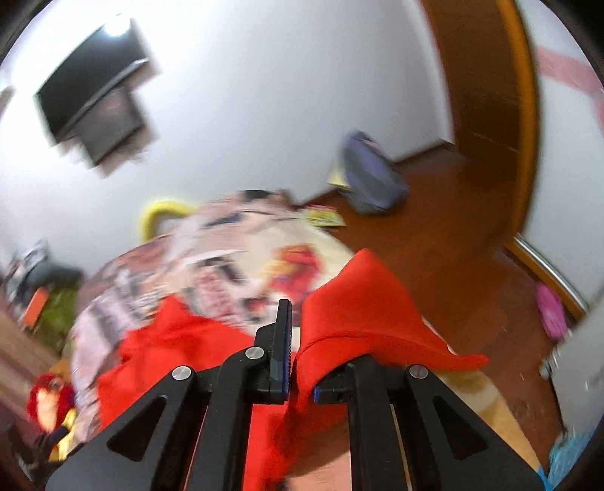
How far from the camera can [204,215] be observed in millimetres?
620

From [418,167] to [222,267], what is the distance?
1487mm

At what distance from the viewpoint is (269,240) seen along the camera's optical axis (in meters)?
0.50

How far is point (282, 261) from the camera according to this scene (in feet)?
1.49

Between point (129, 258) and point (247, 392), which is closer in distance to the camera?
point (247, 392)

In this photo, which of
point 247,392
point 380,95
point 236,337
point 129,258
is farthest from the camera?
point 380,95

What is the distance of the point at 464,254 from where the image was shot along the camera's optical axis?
2.681 ft

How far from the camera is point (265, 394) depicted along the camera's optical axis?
6.4 centimetres

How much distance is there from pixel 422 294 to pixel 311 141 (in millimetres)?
1021

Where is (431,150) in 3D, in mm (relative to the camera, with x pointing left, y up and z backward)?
(-1089, 787, -1488)

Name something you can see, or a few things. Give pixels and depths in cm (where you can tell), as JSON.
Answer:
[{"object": "red sleeve", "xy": [361, 301]}, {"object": "bed", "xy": [242, 248], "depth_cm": 49.3}]

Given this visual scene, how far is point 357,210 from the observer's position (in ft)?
4.14

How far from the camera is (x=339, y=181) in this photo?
1265mm

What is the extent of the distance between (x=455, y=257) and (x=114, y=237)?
1925 mm

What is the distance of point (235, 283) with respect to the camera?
1.460 feet

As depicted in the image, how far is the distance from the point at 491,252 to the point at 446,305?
1.205ft

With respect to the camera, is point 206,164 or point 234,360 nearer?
point 234,360

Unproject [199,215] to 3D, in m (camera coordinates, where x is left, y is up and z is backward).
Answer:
(0.271, 0.098, -0.628)
